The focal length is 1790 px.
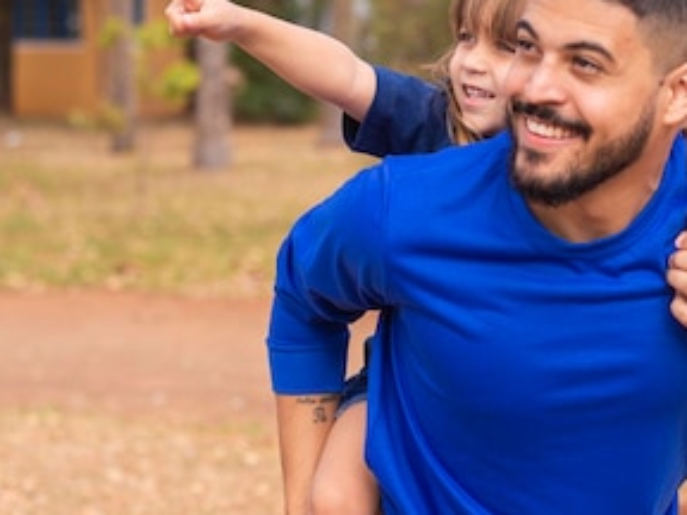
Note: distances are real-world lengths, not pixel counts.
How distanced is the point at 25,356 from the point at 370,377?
29.4 ft

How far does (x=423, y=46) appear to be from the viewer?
77.9 ft

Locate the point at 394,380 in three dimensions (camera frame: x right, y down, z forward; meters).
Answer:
(0.07, 0.17, 2.45)

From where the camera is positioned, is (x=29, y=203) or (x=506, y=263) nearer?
(x=506, y=263)

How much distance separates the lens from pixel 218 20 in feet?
8.71

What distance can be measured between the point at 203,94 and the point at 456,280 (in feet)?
67.5

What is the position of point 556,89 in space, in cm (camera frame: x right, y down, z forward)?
(26, -21, 217)

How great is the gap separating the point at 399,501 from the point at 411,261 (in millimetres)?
346

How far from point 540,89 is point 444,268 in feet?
0.87

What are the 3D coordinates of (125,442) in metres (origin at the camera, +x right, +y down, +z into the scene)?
(-1.06, 0.90, 8.81)

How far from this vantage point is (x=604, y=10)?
2.19 m

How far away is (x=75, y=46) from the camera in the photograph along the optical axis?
38568 mm

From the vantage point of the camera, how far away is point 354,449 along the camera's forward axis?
99.0 inches

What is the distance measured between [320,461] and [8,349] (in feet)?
29.9

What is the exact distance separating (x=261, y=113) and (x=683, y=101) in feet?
107

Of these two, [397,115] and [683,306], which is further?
[397,115]

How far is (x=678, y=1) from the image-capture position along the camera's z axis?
223 centimetres

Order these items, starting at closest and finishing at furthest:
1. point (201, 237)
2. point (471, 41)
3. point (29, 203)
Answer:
1. point (471, 41)
2. point (201, 237)
3. point (29, 203)

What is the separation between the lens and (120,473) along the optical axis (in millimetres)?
8114

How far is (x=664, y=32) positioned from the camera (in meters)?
2.21

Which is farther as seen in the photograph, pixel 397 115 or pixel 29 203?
pixel 29 203

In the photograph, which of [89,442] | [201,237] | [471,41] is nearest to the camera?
[471,41]

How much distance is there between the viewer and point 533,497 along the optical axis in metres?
2.32
